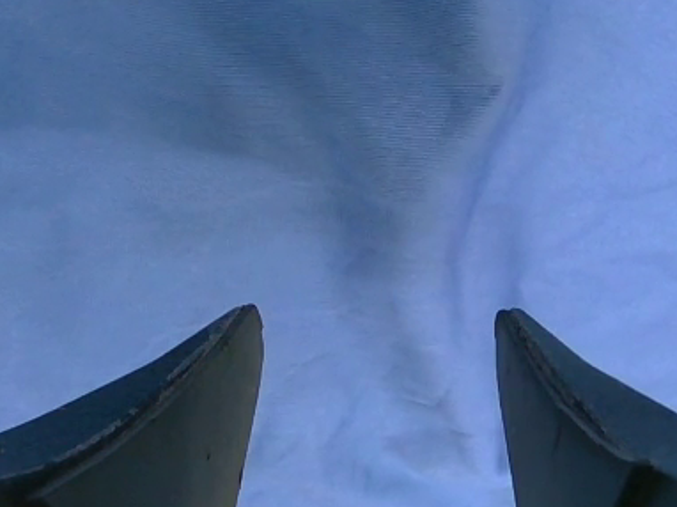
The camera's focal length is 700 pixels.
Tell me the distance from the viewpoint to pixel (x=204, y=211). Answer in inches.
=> That's 7.3 in.
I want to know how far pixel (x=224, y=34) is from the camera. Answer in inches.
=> It's 6.0 in away.
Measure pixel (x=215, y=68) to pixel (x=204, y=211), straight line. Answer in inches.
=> Somewhere around 1.6 in.
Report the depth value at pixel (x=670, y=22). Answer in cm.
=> That's 16.7 cm.
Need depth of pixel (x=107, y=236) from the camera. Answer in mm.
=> It's about 185 mm away.
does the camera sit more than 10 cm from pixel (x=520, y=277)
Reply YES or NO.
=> YES.
